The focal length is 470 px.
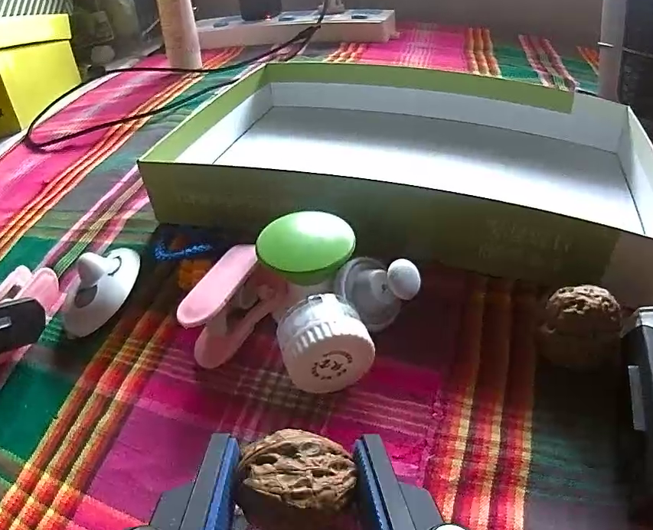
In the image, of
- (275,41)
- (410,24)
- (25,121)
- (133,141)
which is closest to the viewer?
(133,141)

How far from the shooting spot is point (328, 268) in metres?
0.148

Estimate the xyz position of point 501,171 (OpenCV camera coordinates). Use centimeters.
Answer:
(9.3, -5.2, 23.7)

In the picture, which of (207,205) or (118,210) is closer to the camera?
(207,205)

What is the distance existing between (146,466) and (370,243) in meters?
0.118

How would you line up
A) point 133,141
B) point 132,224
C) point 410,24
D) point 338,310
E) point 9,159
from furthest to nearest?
1. point 410,24
2. point 9,159
3. point 133,141
4. point 132,224
5. point 338,310

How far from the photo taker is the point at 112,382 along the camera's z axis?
15.4 centimetres

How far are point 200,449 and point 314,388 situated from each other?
0.040 m

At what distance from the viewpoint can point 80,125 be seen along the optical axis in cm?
36.1

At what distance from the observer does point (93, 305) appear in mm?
160

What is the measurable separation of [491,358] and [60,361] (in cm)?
16.3

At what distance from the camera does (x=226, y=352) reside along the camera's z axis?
15.4cm

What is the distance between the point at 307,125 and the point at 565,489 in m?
0.250

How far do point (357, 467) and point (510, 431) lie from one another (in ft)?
0.180

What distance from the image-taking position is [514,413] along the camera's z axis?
5.29 inches

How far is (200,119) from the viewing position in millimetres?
251

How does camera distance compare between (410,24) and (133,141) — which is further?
(410,24)

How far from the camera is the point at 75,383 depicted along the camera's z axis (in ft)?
0.506

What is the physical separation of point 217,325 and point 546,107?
0.752 feet

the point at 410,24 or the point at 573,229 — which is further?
the point at 410,24

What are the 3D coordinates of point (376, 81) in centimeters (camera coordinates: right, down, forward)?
(3.3, -11.9, 28.8)

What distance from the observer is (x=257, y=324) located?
170 mm

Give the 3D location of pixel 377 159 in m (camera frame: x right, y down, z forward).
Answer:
(0.028, -0.058, 0.254)
